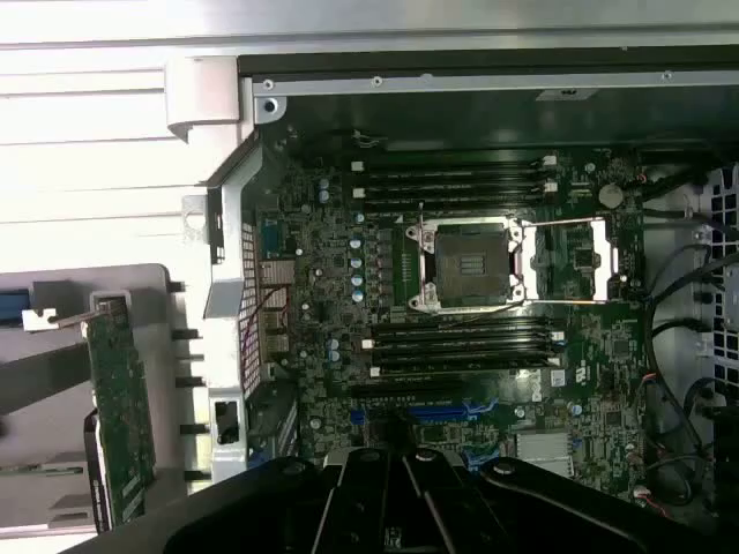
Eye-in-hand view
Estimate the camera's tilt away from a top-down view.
0 deg.
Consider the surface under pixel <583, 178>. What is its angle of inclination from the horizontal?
2 deg.
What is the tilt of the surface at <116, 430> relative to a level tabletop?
88 deg.
